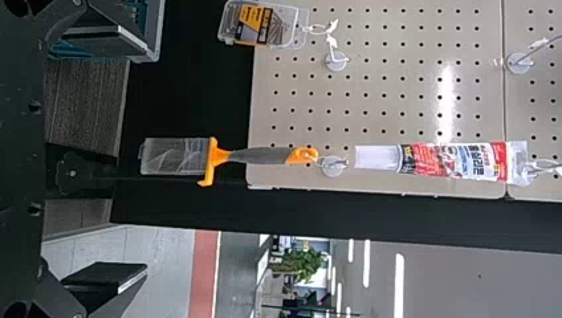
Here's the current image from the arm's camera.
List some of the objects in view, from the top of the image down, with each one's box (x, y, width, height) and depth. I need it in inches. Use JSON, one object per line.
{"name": "beige pegboard", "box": [247, 0, 258, 199], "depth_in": 18.0}
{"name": "beige pegboard", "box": [505, 0, 57, 201], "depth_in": 17.4}
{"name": "clear plastic box", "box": [217, 0, 92, 49], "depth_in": 15.3}
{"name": "metal pegboard hook", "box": [505, 34, 57, 40], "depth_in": 17.4}
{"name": "orange and gray brush", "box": [140, 138, 178, 49], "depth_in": 15.0}
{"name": "clear plastic box", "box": [139, 138, 70, 37], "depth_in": 15.0}
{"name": "red and white tube", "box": [355, 142, 180, 45], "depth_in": 13.6}
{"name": "metal pegboard hook", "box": [317, 155, 33, 23], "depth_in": 17.7}
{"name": "green potted plant", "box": [269, 246, 54, 38], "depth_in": 124.7}

